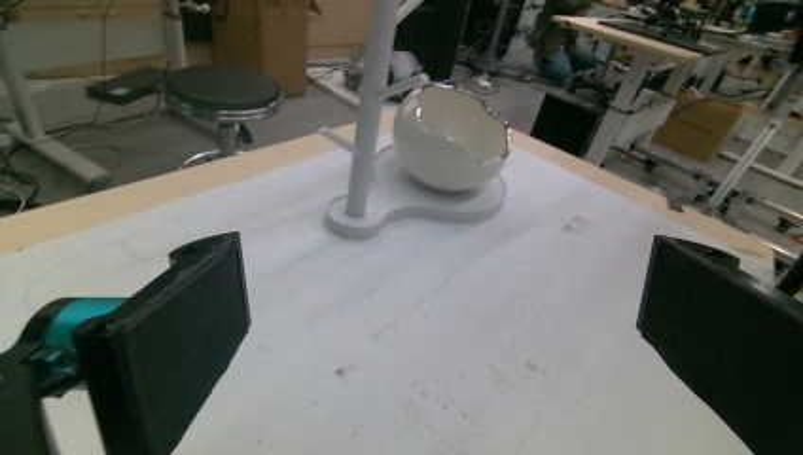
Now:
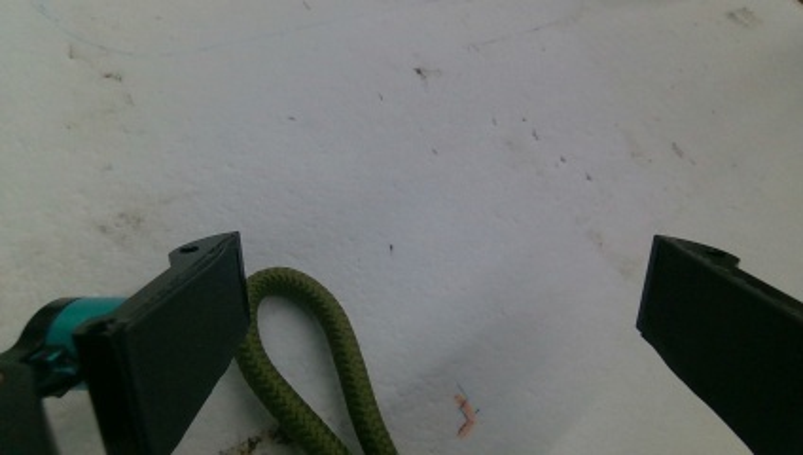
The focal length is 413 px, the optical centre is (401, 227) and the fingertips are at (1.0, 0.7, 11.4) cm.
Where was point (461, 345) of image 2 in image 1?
out of view
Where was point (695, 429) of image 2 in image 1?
out of view
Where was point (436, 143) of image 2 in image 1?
[354, 427]
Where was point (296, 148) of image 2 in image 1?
out of view
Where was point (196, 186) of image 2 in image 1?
out of view
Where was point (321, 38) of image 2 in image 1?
[272, 370]
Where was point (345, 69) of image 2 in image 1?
[290, 389]
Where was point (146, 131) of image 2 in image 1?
out of view
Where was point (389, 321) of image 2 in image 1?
out of view
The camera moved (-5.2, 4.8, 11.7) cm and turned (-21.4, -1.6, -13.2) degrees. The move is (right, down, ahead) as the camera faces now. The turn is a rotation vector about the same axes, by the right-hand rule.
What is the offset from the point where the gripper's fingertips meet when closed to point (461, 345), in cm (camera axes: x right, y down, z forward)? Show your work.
In image 1: out of view, so can't triangulate
Depth: about 12.6 cm
Right of the camera = (x - centre x) * depth / focal length = (461 - 401) * 12.6 / 413 = 1.8 cm
Down from the camera = (y - centre y) * depth / focal length = (345 - 227) * 12.6 / 413 = 3.6 cm
Offset = (right, down, depth) - fingertips = (1.8, 3.6, 12.6) - (1.0, 0.7, 11.4) = (0.8, 2.9, 1.2) cm
Between the fingers? no
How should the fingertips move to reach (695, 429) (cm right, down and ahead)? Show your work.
In image 1: out of view, so can't triangulate
Depth: about 13.8 cm
Right of the camera: about 10.0 cm
Down from the camera: about 6.8 cm
Offset = (right, down, depth) - fingertips = (10.0, 6.8, 13.8) - (1.0, 0.7, 11.4) = (9.0, 6.1, 2.4) cm
Between the fingers? no
